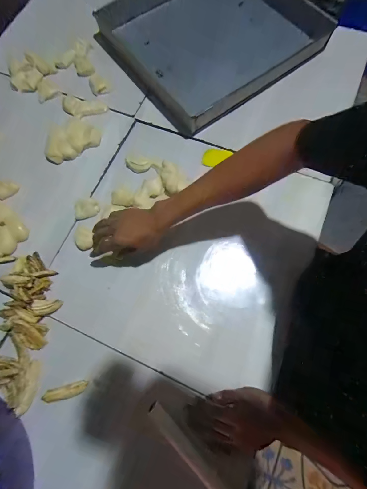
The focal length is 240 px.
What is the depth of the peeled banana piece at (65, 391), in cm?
42.8
